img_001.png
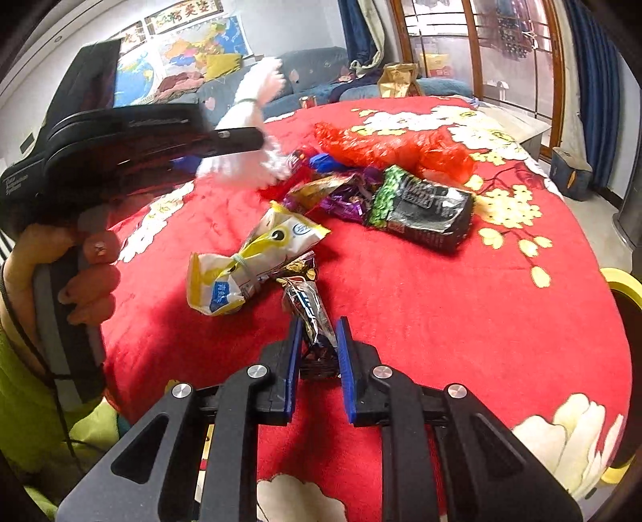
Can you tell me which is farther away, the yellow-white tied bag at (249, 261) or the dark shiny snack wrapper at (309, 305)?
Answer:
The yellow-white tied bag.
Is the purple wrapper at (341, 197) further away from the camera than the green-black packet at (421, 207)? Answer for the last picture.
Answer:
Yes.
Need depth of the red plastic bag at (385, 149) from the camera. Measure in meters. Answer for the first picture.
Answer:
0.177 metres.
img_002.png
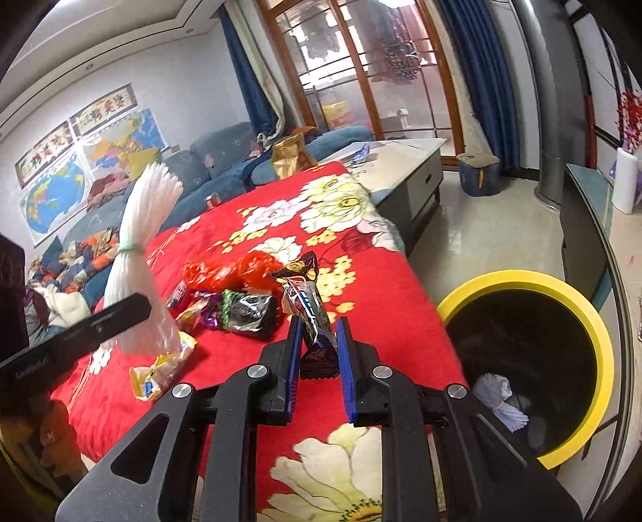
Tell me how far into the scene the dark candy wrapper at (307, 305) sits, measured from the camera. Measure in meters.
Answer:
0.124 metres.
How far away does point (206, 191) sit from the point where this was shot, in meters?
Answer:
2.058 metres.
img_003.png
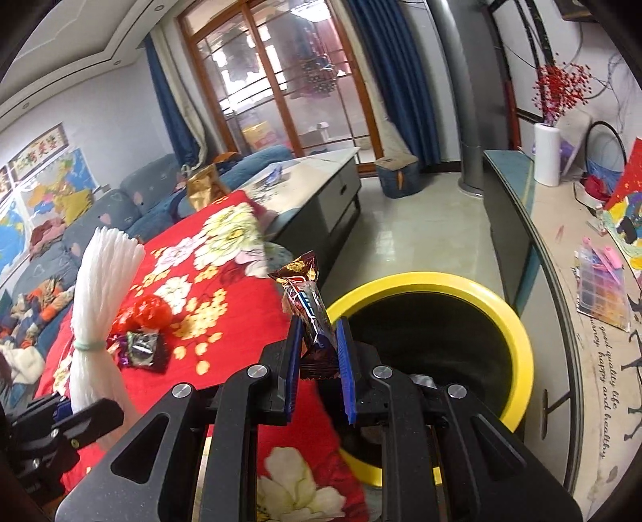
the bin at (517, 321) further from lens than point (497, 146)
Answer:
No.
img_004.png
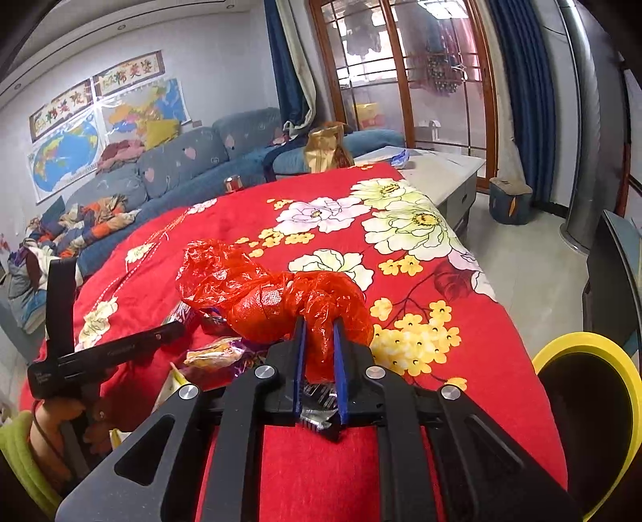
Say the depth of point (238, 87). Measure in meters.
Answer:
2.450 metres.
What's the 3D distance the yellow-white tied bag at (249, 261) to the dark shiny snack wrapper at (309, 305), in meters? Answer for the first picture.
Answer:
0.061 metres.
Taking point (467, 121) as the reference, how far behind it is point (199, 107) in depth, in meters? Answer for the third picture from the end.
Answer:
1.150 metres.
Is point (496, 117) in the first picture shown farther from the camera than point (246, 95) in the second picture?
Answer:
No.
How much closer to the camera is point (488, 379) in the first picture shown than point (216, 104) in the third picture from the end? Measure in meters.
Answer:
2.535 metres.
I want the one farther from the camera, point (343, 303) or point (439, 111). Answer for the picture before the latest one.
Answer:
Point (439, 111).
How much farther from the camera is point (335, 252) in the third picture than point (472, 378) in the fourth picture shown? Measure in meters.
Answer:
1.120 metres.
